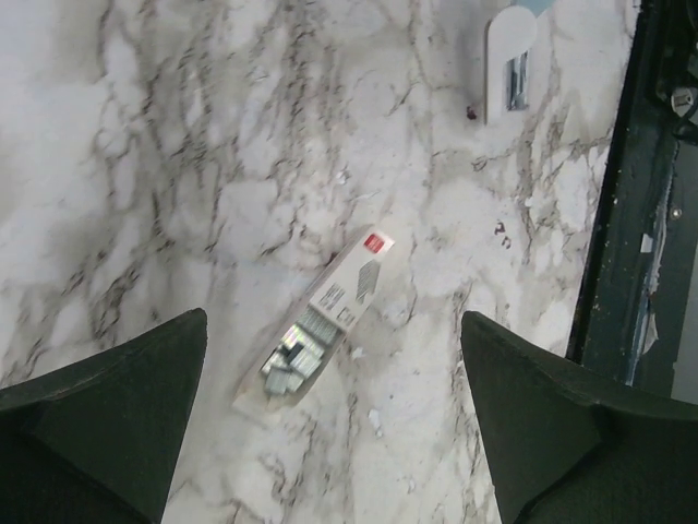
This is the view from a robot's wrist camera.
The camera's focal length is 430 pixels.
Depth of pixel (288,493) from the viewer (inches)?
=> approximately 9 in
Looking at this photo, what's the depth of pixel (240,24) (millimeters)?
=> approximately 217 mm
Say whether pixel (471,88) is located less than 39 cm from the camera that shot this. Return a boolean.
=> true
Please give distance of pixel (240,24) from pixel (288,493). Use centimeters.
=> approximately 25 cm
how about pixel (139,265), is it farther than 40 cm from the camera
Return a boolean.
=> false
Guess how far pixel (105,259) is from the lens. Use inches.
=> approximately 8 in
